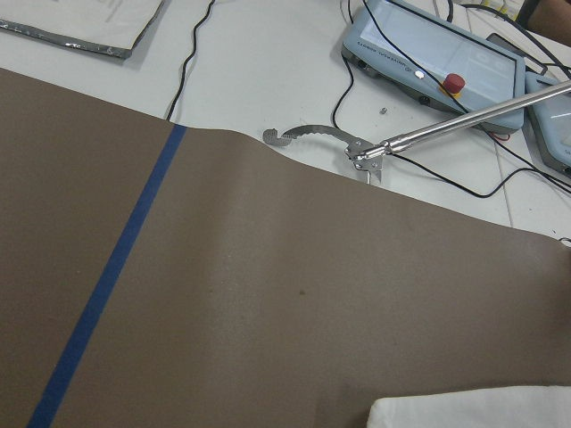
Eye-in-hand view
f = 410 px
Quick one: the surface at [322, 235] or the surface at [384, 68], which is farther out from the camera?
Answer: surface at [384, 68]
Quick one: the surface at [470, 382] or the surface at [247, 77], which is farther out from the camera?
Answer: surface at [247, 77]
Quick one: the surface at [533, 268] or the surface at [518, 209], which is farther out from the camera?
Answer: surface at [518, 209]
Please report the distance between the lens and the surface at [526, 271]. Measure in inches. Leave out the unit.
Answer: 13.7
distance the surface at [322, 235] and the surface at [384, 68]
Measure in inches. Leave out the unit.
Answer: 15.6
